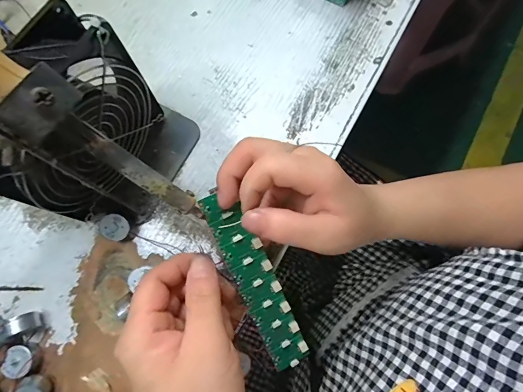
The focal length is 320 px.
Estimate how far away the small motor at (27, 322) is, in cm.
25.4
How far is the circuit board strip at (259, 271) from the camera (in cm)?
24.9
